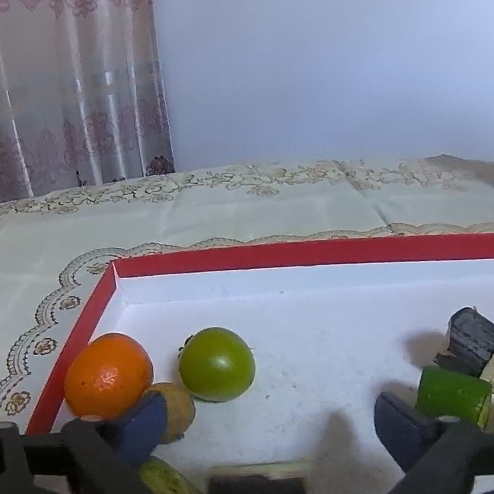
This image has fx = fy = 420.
Operator: Suppose you list the objects from nearest to farthest relative to the camera. Is the dark eggplant chunk listed later than the green tomato @ [217, 363]?
Robot: no
Operator: Would it be incorrect to say the green tomato @ [217, 363] sits farther from the lens than the dark eggplant chunk?
Robot: no
Operator: Taking image rows numbered from the top, is the row of the dark eggplant chunk minus the row of the green tomato @ [217, 363] positive or negative?
Robot: positive
Operator: Rejecting the object shown higher in the frame, which of the green tomato @ [217, 363] or the dark eggplant chunk would be chosen?
Robot: the dark eggplant chunk
